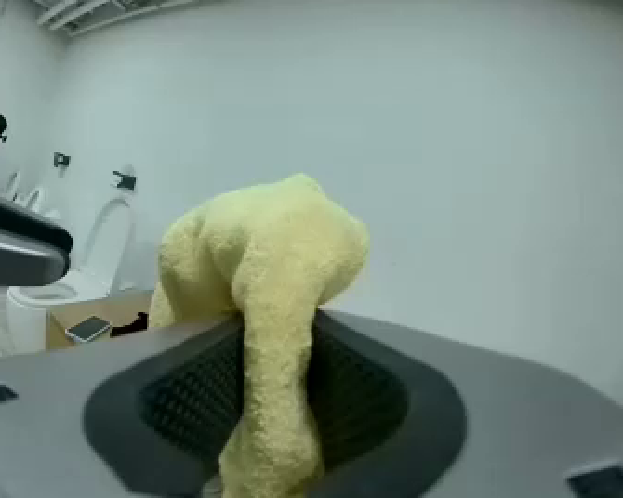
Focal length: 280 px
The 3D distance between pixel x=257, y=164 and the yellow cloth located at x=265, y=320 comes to 4.7 feet.
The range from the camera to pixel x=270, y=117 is 4.6 feet.
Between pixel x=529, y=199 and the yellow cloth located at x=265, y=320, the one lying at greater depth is pixel x=529, y=199.
